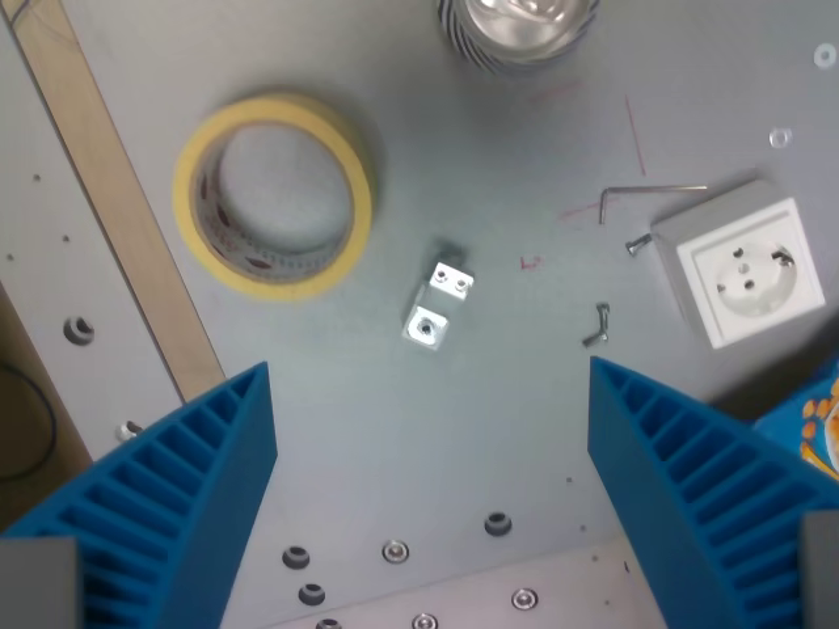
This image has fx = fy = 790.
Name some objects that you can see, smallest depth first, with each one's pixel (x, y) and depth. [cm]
white power socket: [738, 264]; 41.4 cm
yellow tape roll: [235, 257]; 42.4 cm
small white bracket: [437, 299]; 44.5 cm
metal screw: [603, 309]; 47.0 cm
metal screw: [395, 552]; 53.2 cm
metal screw: [523, 599]; 54.0 cm

